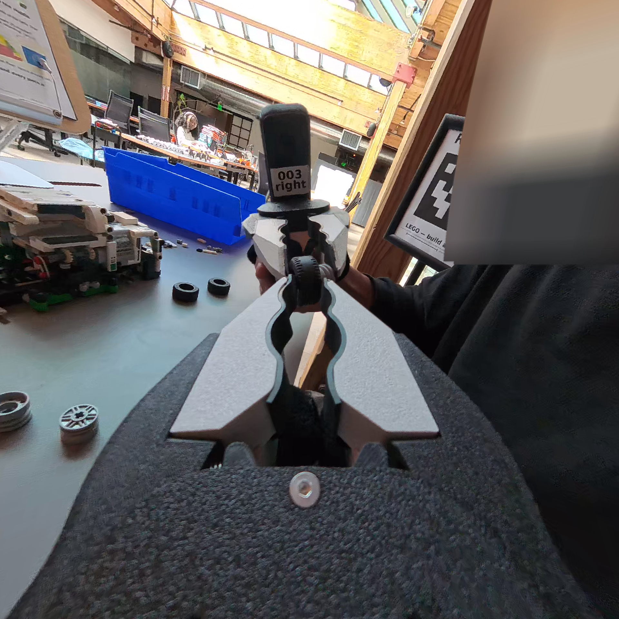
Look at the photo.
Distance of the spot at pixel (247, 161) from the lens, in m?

I'd estimate 4.837 m.

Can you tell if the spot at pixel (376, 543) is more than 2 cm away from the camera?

Yes

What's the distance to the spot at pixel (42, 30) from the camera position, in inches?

Roughly 17.5 in.

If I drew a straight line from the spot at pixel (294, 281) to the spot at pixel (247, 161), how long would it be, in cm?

Close to 555.8 cm.

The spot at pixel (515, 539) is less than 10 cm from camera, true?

Yes

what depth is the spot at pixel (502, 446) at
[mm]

The camera is 61 mm from the spot at pixel (502, 446).

